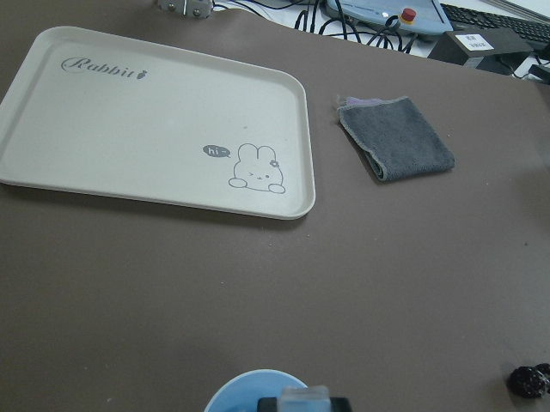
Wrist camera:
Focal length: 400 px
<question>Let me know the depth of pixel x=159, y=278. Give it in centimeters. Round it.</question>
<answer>33cm</answer>
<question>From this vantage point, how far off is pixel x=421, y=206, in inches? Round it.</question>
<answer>18in</answer>
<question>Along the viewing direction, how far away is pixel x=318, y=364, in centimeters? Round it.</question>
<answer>33cm</answer>
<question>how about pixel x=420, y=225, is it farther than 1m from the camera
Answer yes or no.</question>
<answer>no</answer>
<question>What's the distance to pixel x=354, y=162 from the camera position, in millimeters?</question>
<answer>471mm</answer>
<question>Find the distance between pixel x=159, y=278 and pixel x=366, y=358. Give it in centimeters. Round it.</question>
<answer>19cm</answer>
